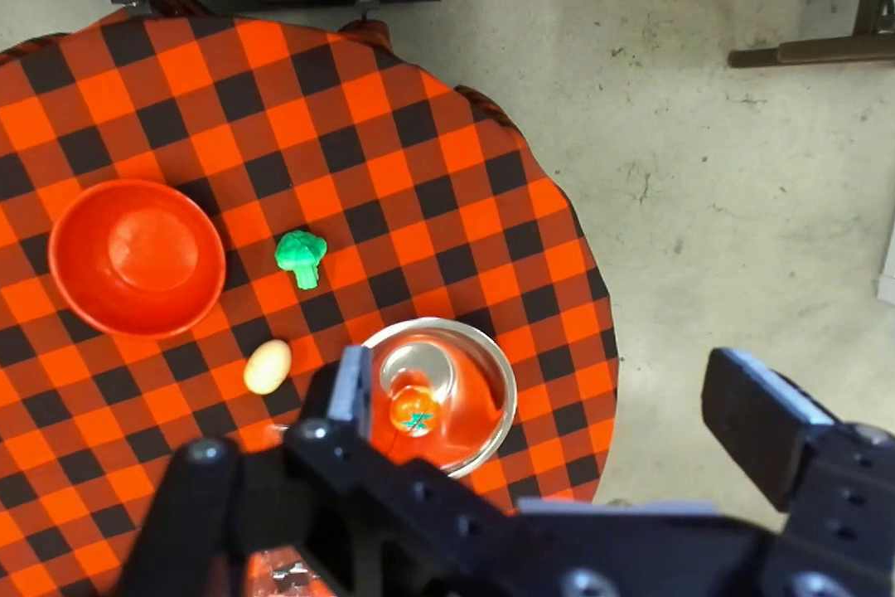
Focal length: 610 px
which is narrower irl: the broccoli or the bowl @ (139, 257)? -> The broccoli.
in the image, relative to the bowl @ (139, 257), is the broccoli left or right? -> Right.
